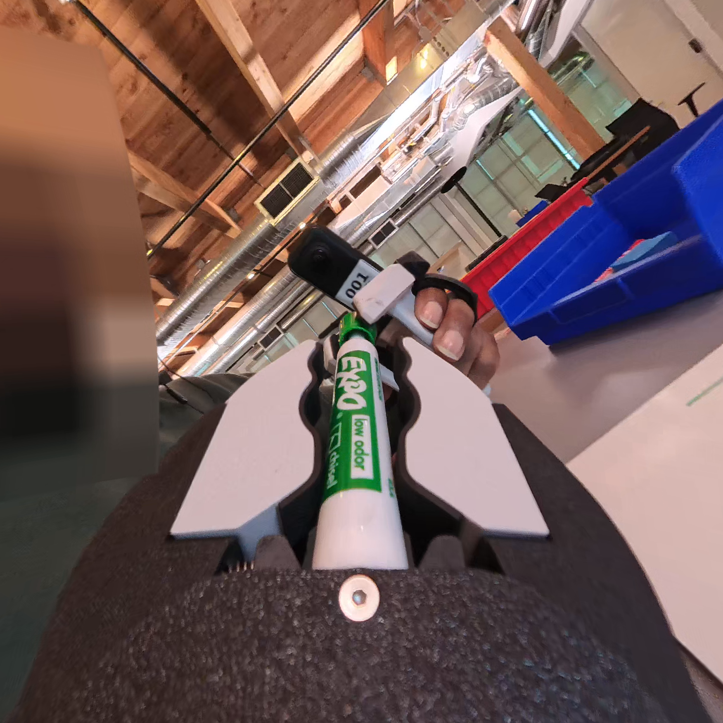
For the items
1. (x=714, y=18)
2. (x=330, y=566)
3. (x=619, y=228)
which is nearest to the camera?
(x=330, y=566)

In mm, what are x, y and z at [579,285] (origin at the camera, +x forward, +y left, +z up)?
(472, -306, 105)

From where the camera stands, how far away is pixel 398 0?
10.606 feet

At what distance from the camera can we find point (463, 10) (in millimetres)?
3269

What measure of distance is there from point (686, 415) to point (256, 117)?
4122 millimetres

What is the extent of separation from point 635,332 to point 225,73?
3659 millimetres

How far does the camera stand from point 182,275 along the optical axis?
423.4 centimetres

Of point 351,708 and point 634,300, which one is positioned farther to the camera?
point 634,300

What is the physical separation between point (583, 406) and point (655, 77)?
19.226 ft

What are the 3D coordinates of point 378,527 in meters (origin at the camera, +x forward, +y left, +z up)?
(0.063, -0.003, -0.032)

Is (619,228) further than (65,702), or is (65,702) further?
(619,228)

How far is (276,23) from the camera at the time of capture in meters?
2.71

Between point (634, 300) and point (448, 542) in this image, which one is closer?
point (448, 542)

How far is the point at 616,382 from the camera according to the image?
258 millimetres

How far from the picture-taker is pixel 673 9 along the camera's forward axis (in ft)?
11.23

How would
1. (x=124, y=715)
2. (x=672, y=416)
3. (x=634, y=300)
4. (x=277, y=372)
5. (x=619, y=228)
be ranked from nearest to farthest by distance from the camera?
1. (x=124, y=715)
2. (x=277, y=372)
3. (x=672, y=416)
4. (x=634, y=300)
5. (x=619, y=228)

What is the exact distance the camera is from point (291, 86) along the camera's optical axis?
3277 millimetres

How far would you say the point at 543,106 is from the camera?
3.71 m

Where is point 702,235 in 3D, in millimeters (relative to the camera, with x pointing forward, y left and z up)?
(242, -244, 90)

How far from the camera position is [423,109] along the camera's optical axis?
4.36 meters

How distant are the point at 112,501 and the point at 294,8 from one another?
12.667 ft

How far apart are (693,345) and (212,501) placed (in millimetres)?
309
